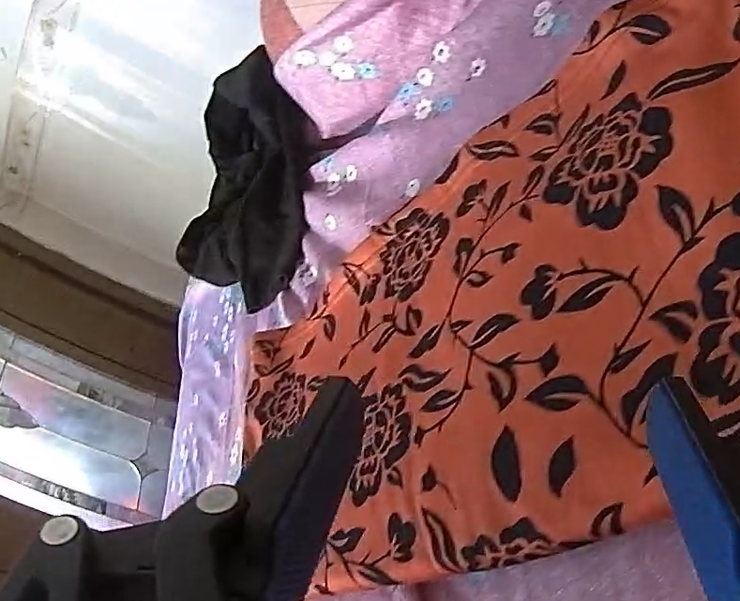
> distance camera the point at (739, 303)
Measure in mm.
168 mm.
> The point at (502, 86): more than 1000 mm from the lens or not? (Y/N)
N.
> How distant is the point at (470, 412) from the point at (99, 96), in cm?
105.6 cm.
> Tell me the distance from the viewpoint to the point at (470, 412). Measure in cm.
26.9 cm.
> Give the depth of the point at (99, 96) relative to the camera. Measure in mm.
1016 mm.
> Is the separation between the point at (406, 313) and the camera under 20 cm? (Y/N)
N.
